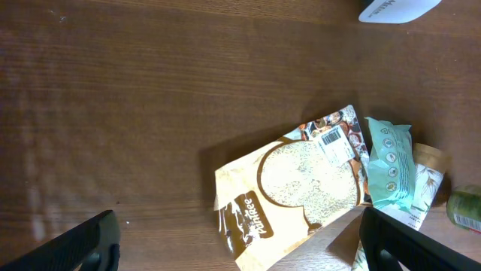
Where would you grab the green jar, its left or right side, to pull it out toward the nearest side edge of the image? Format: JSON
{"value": "right"}
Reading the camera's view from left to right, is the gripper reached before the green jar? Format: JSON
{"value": "yes"}
